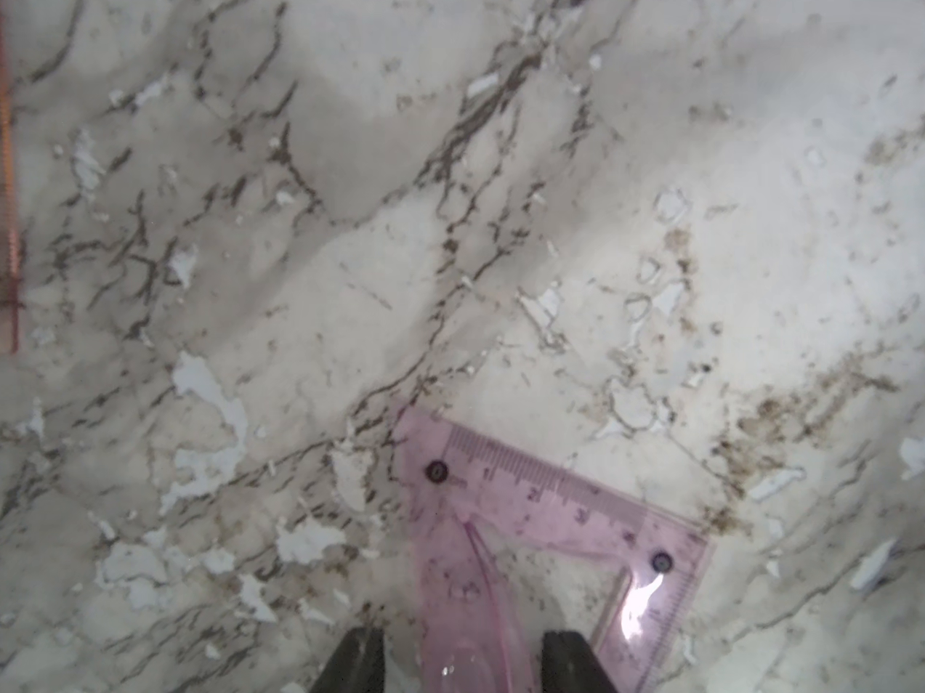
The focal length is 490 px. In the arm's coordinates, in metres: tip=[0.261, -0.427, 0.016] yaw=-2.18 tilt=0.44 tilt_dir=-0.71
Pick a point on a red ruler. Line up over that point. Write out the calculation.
Red ruler: pixel (477, 484)
Spot straight below the gripper: (460, 642)
Gap right in the image ≈ 0.004 m
Gap up in the image ≈ 0.031 m
Image right, in the arm's axes = (cos(yaw), sin(yaw)) = (cos(-2.18), sin(-2.18)) = (-0.572, -0.820)
Image up, in the arm's axes = (-sin(yaw), cos(yaw)) = (0.820, -0.572)
Move = gap right × image right + gap up × image up = 0.004 × (-0.572, -0.820) + 0.031 × (0.820, -0.572) = (0.023, -0.021) m
Goal = tip + move = (0.261, -0.427) + (0.023, -0.021) = (0.284, -0.448) m
Length of the move = √(0.023² + (-0.021)²) = 0.031 m
Lined up before the move (within 0.02 m)? 0.031 ≥ 0.02, so no
